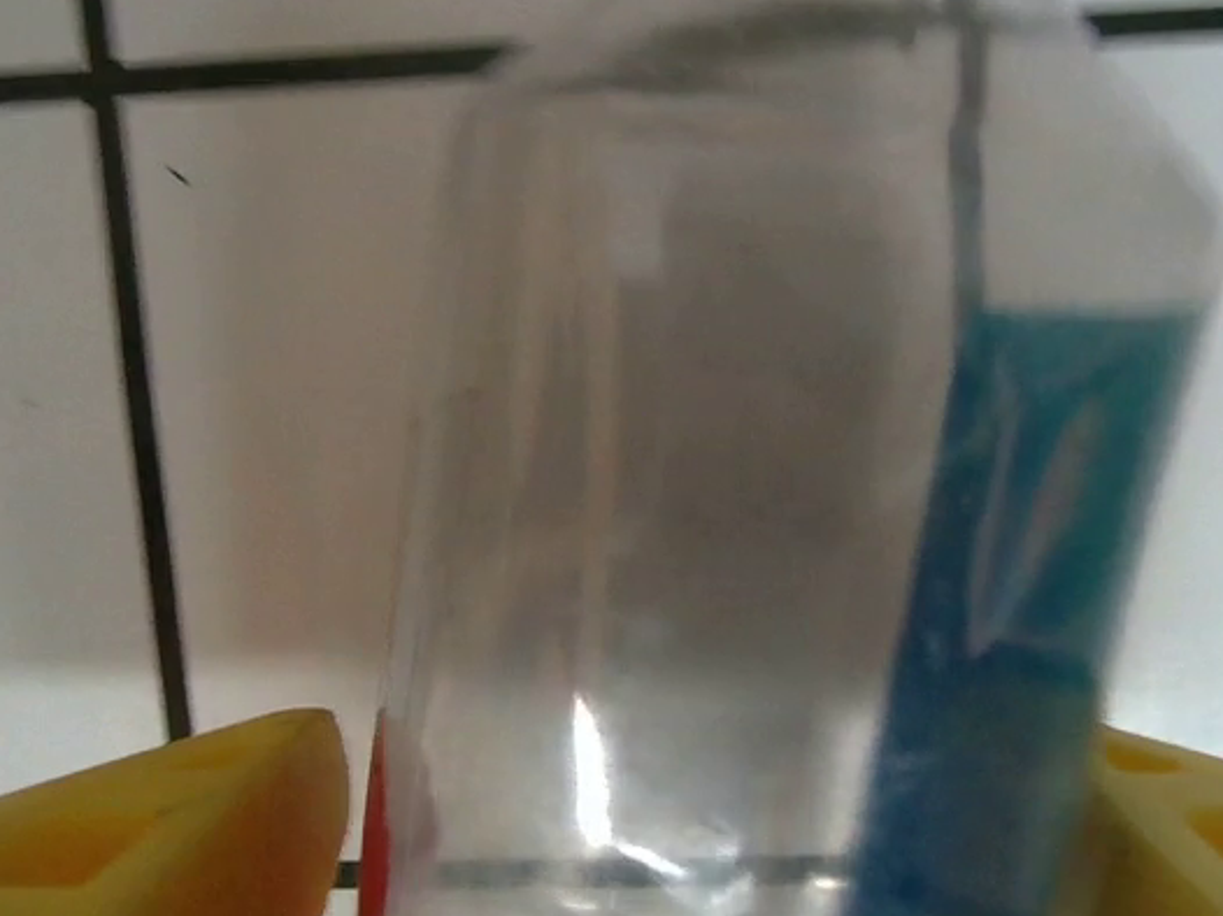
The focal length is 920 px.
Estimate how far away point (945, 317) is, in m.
0.105
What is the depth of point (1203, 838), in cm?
6.7
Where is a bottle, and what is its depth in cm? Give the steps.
Position in the image: (731, 510)
Edge pixels: (425, 382), (1160, 467)
Size in the image = √((1160 − 425)² + (467 − 382)²) = 740 px
Actual size ≈ 8.7 cm
Distance = focal length × actual size / size in the image = 920 × 8.7 / 740 = 10.8 cm
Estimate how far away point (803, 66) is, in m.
0.102
